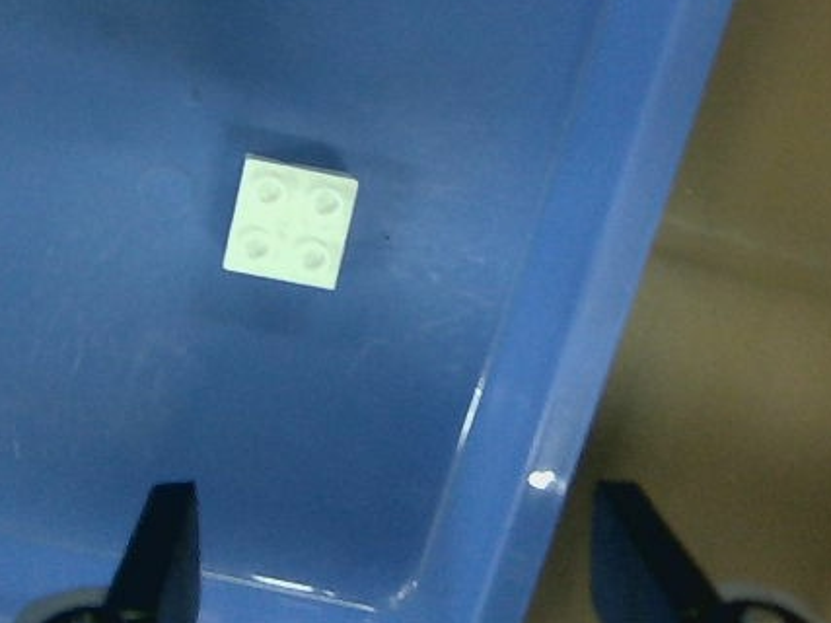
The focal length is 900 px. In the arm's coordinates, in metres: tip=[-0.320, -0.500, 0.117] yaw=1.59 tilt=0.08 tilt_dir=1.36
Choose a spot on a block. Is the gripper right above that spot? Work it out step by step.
Block: at (294, 211)
Where the gripper would land: (341, 328)
Offset right in the picture ≈ -0.015 m
Offset up in the picture ≈ 0.040 m
Picture right, in the arm's axes = (cos(yaw), sin(yaw)) = (cos(1.59), sin(1.59)) = (-0.019, 1.000)
Picture up, in the arm's axes = (-sin(yaw), cos(yaw)) = (-1.000, -0.019)
Move = offset right × picture right + offset up × picture up = -0.015 × (-0.019, 1.000) + 0.040 × (-1.000, -0.019) = (-0.040, -0.016) m
Target = tip + move = (-0.320, -0.500) + (-0.040, -0.016) = (-0.360, -0.516) m
Length of the move = √((-0.040)² + (-0.016)²) = 0.043 m
Lined up (within 0.02 m)? 0.043 ≥ 0.02, so no
